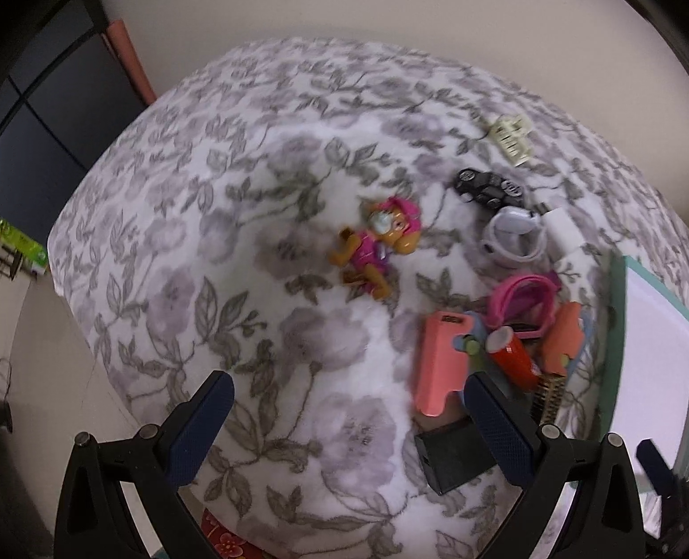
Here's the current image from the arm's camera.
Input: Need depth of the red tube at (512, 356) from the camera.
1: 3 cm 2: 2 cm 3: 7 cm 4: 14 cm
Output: 4
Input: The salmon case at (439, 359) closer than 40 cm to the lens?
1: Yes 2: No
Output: 1
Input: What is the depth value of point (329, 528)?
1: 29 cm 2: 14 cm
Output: 2
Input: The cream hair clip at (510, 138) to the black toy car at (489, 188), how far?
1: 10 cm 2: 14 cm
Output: 1
